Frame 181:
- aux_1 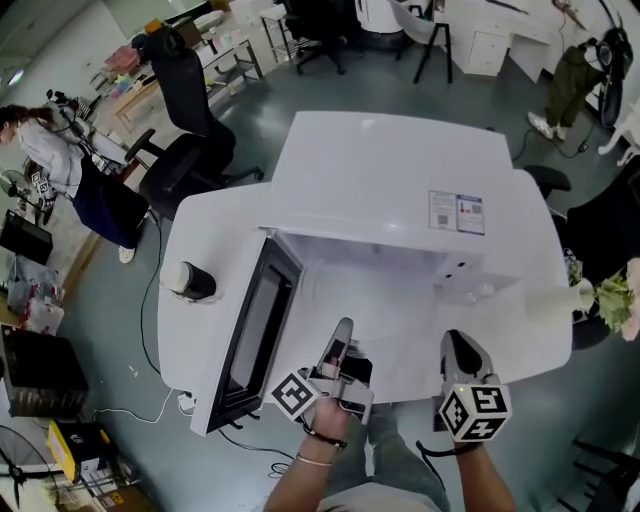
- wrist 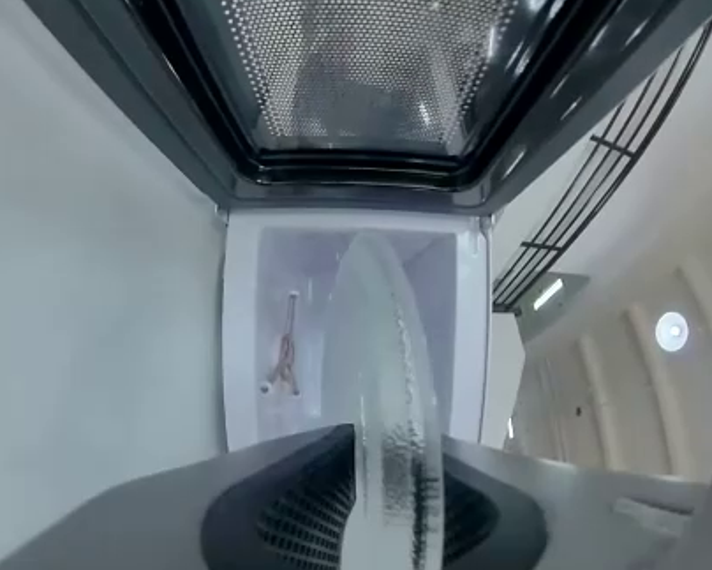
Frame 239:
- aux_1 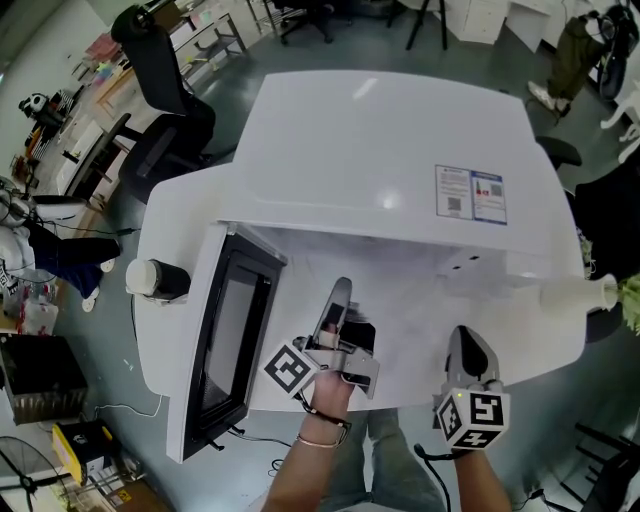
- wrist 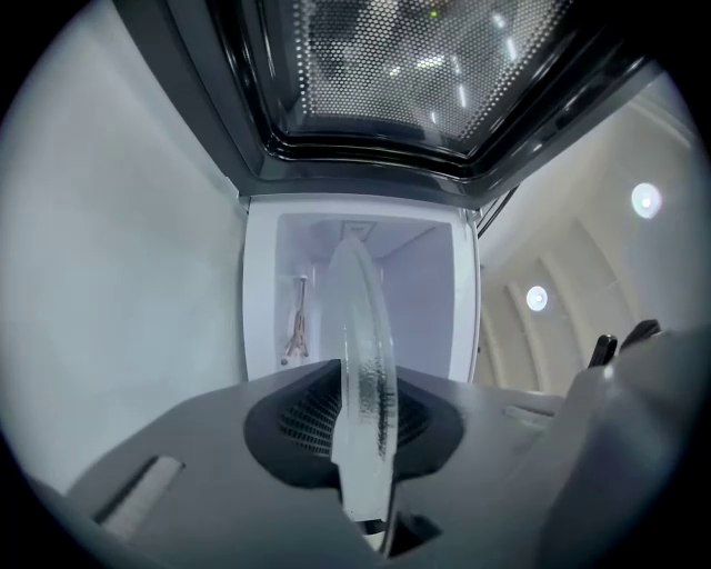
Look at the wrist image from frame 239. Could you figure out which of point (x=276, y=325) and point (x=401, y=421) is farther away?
Point (x=276, y=325).

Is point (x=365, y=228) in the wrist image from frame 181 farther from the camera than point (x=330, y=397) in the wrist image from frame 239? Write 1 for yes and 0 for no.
1

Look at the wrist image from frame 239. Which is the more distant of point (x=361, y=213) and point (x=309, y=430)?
Point (x=361, y=213).

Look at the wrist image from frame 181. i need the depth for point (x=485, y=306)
21.7 centimetres.

